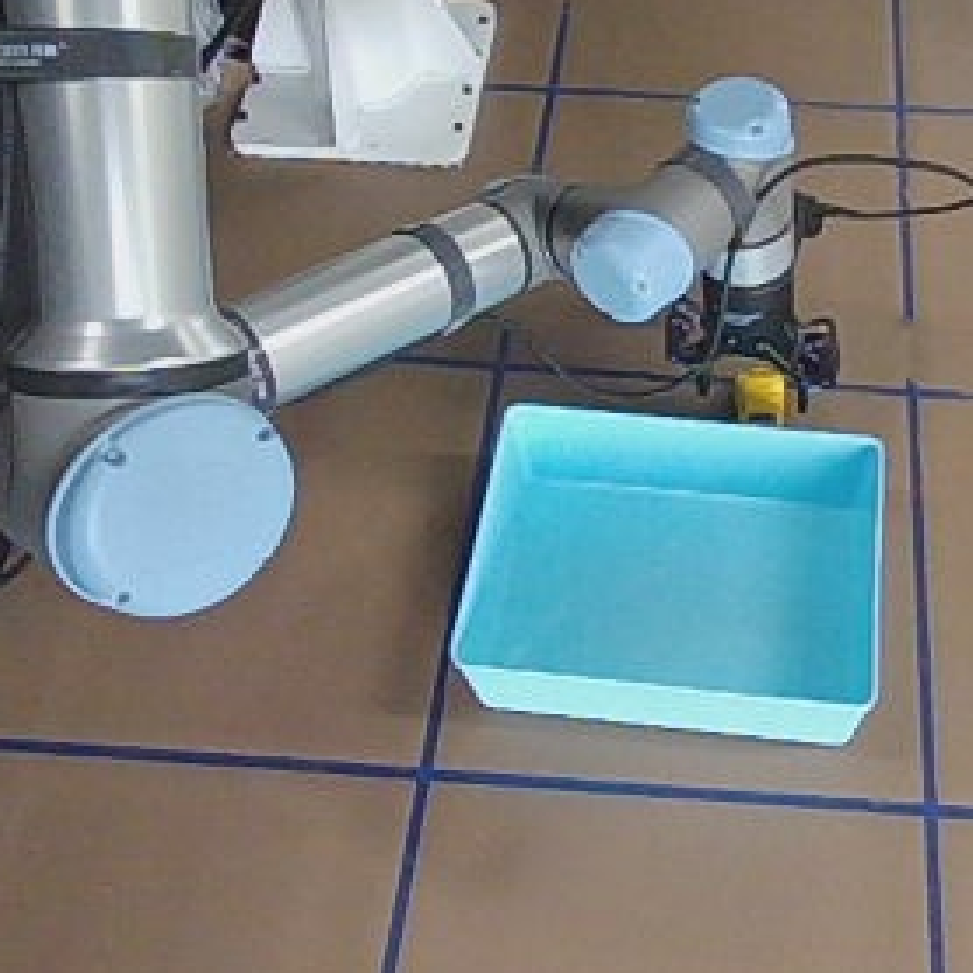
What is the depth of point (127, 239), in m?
0.627
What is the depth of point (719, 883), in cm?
97.5
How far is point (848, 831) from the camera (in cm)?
99.9
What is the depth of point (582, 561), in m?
1.128
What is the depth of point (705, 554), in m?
1.127
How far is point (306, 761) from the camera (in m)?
1.030
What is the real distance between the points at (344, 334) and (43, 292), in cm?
24.7
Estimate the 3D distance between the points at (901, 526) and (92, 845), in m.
0.706
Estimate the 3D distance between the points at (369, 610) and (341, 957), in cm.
27.9
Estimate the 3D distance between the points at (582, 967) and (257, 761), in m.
0.308
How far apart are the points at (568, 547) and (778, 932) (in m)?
0.362
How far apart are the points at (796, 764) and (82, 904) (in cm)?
55.0
